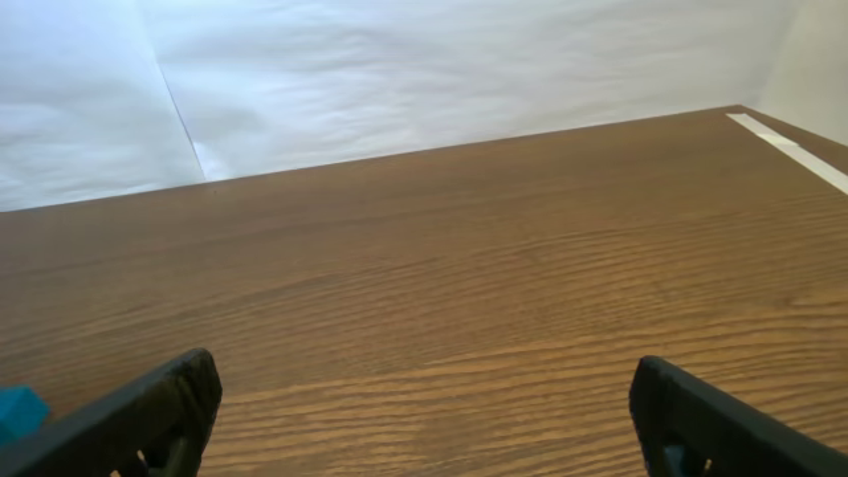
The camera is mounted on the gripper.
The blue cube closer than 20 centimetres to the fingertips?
no

